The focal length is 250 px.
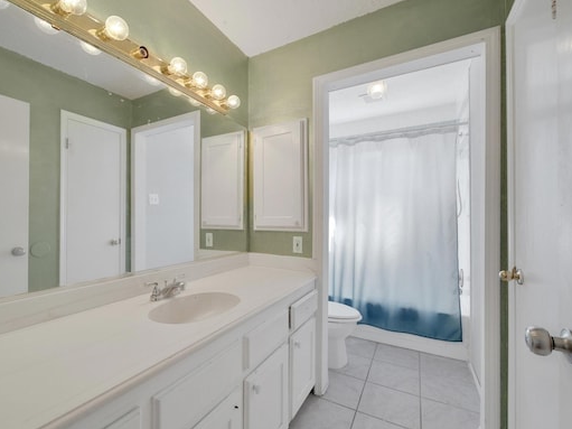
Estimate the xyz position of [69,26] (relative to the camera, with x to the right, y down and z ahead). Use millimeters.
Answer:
(-796, -687, 878)

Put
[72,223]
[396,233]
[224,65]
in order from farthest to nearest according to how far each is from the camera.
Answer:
[396,233]
[224,65]
[72,223]

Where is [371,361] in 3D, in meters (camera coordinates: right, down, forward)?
(0.68, 1.21, 2.13)

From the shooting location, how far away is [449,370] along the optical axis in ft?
6.71

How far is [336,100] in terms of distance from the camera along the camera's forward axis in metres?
2.34

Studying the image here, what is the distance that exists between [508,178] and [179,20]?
1823mm

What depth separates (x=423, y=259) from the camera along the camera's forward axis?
2.39 meters

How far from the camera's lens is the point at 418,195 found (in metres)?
2.45

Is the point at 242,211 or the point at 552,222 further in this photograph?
the point at 242,211

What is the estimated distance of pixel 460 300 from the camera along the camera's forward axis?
226 centimetres

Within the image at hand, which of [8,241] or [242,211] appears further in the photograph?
[242,211]

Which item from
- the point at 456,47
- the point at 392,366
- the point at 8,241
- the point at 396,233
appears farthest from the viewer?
the point at 396,233

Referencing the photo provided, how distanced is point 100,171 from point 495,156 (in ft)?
5.82

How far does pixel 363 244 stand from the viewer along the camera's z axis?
8.64 feet

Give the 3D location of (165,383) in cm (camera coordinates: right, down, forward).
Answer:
(-31, 43, 61)

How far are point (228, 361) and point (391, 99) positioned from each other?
8.03 ft

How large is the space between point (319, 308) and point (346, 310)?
0.57m

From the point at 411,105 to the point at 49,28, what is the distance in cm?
265

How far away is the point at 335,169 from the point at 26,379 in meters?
2.67

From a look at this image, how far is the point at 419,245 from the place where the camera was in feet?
7.91

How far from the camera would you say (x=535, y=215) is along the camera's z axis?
92 cm

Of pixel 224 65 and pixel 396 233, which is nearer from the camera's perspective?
pixel 224 65

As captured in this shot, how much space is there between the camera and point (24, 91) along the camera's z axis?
766 millimetres
